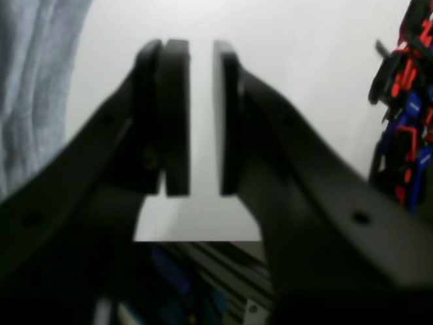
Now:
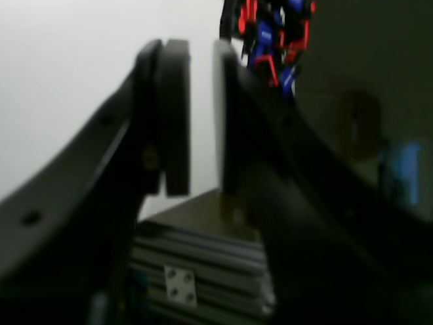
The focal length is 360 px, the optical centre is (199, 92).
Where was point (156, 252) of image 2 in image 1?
[243, 281]
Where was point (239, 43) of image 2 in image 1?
[385, 107]
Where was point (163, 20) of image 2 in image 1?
[325, 65]
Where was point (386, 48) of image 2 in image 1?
out of view
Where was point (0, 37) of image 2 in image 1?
[208, 45]
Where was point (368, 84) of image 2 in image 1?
out of view
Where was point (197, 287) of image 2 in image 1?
out of view
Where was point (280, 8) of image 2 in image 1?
out of view
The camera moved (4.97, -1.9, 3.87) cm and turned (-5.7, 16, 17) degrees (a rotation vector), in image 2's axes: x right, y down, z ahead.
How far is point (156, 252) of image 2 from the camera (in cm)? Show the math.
Same point in image 1: (243, 281)
Lens distortion: small
Corrected for the turn = (243, 281) rotated by (5.7, -16, -17) degrees = (189, 230)
Parallax in x = 189 - 156 = 33 px
Pixels from centre = 189 - 199 = -10 px
Depth = (focal length * move right - pixels from centre * move ahead) / parallax = (360 * 4.97 - (-10) * 3.87) / 33 = (1789.2 - (-38.7)) / 33 = 1827.9 / 33 = 55.4 cm
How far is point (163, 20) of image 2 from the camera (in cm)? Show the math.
Same point in image 1: (325, 65)
Lens distortion: small
Corrected for the turn = (325, 65) rotated by (5.7, -16, -17) degrees = (204, 11)
Parallax in x = 204 - 163 = 41 px
Pixels from centre = 204 - 199 = 5 px
Depth = (focal length * move right - pixels from centre * move ahead) / parallax = (360 * 4.97 - 5 * 3.87) / 41 = (1789.2 - 19.35) / 41 = 1769.85 / 41 = 43.2 cm
